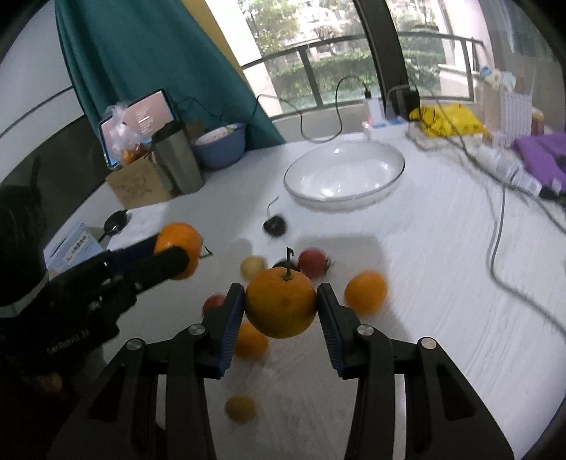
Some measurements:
Query: Compute the depth of the spot at (x=228, y=392) in camera coordinates. In mm, please. No need to be exact. Tell me briefly.
Result: The camera is 141mm from the spot at (x=228, y=392).
Query: How much farther away does the spot at (x=307, y=46) sit than the spot at (x=305, y=388)? In mm, please. No need to be exact. Tell me briefly.
Result: 1187mm.
Query: I'd like to know how much farther the spot at (x=117, y=134) is than the spot at (x=231, y=381) from where the camera is. In mm, please. No need to be exact. Tell me briefly.
Result: Estimated 277mm.
